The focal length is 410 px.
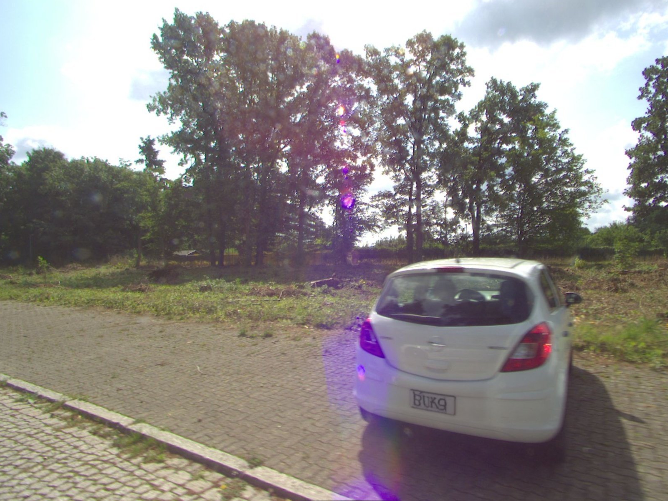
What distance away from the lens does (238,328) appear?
889 centimetres

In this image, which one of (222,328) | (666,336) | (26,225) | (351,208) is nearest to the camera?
(666,336)

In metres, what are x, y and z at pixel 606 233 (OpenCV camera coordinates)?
(34.66, -2.13, 50.88)

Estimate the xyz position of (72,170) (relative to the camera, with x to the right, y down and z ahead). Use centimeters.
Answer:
(-3764, -1112, 6090)

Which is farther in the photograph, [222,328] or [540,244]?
[540,244]

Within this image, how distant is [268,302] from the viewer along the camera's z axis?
12.6 metres

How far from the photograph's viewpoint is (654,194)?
46.0 meters

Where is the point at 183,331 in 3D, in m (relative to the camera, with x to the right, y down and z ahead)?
(-3.18, 1.64, 8.74)

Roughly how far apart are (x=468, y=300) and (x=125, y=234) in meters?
74.2

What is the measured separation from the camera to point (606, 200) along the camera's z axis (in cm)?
4020

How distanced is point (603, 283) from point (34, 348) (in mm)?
22983

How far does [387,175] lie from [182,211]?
2590 centimetres

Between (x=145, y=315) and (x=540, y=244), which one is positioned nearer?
(x=145, y=315)

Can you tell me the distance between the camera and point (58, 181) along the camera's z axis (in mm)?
60556

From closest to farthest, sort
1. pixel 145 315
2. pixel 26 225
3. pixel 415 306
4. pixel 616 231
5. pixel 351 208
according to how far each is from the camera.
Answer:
pixel 415 306
pixel 145 315
pixel 351 208
pixel 616 231
pixel 26 225

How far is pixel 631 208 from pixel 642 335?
4830 centimetres

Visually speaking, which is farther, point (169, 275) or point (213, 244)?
point (213, 244)

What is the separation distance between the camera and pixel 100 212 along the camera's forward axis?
6145 cm

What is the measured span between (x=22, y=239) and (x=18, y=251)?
517cm

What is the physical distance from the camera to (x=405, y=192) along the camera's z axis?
47.5 meters

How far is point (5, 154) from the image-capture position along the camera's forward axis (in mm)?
62141

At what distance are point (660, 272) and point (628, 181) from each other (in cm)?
3117

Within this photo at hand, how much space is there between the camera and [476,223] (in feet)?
148
